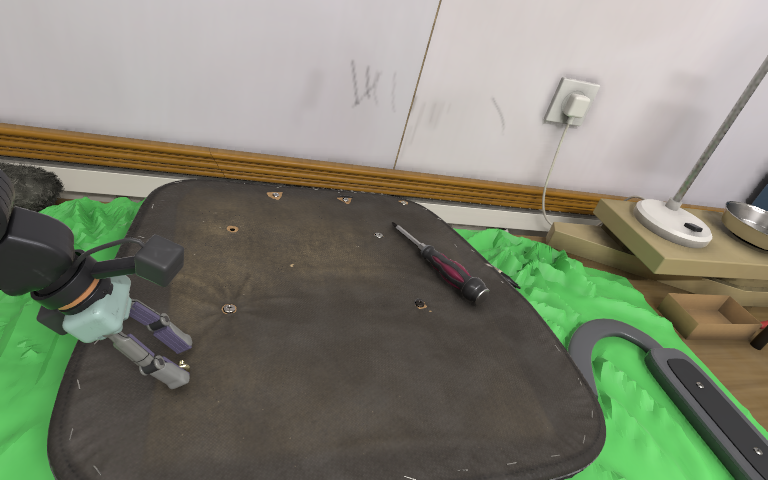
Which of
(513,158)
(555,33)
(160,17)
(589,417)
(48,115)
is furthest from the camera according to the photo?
(513,158)

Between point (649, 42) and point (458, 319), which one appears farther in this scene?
point (649, 42)

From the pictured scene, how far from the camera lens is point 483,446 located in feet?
1.51

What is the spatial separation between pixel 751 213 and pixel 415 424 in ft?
3.12

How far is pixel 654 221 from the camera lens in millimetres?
871

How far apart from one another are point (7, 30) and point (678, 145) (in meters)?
1.24

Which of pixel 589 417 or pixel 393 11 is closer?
pixel 589 417

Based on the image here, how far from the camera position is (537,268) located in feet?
2.74

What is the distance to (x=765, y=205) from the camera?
115.4 centimetres

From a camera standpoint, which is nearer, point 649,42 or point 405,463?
point 405,463

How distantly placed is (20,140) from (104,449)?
596 mm

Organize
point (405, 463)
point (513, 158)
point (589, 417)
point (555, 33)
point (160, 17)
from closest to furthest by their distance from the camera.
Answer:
point (405, 463) → point (589, 417) → point (160, 17) → point (555, 33) → point (513, 158)

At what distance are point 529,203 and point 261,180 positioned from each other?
566mm

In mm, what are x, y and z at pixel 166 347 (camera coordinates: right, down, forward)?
(-212, 105, 468)

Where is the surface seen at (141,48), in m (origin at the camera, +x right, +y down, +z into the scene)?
(-0.363, -0.287, 0.718)

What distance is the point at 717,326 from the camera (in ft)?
2.64

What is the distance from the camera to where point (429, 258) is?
0.68 metres

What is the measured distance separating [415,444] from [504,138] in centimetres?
67.1

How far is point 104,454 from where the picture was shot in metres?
0.37

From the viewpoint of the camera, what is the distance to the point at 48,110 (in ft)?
2.43

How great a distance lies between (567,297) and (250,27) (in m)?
0.68

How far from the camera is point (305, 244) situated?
65.8 cm

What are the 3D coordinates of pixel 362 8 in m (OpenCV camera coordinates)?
(-0.034, -0.363, 0.751)
